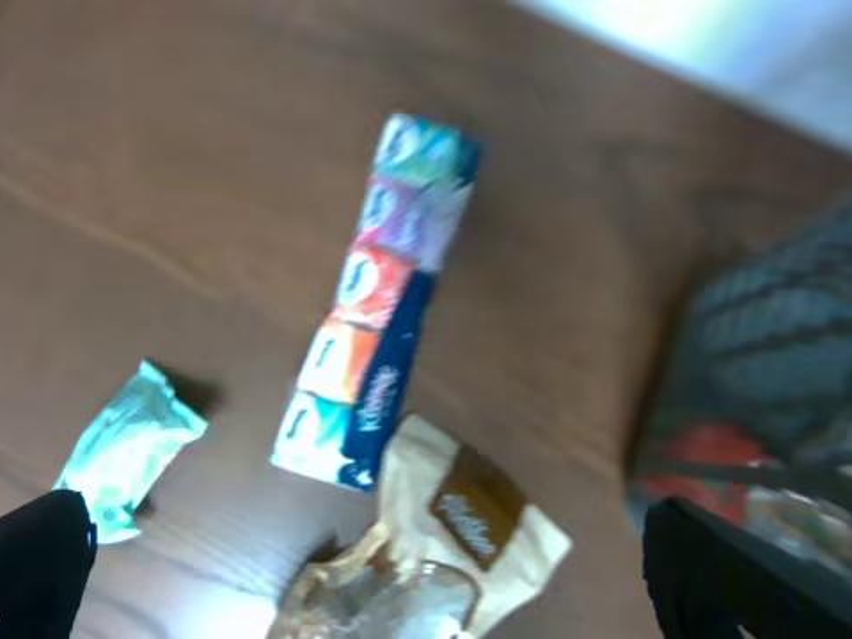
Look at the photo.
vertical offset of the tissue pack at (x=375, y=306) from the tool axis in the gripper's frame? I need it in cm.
Shift 9.3cm down.
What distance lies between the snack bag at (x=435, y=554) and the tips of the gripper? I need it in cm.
32.0cm, roughly.
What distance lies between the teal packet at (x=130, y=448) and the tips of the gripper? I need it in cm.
33.8cm, roughly.
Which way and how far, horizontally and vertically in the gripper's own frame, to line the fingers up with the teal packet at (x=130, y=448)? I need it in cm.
Move 16.0cm left and 17.7cm down.
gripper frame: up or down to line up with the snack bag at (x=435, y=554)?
Move the gripper down.
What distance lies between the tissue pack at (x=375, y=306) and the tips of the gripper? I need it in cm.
30.4cm, roughly.
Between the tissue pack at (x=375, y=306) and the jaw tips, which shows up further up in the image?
The tissue pack at (x=375, y=306) is further up in the image.
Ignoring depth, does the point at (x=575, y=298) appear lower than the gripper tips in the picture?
No.
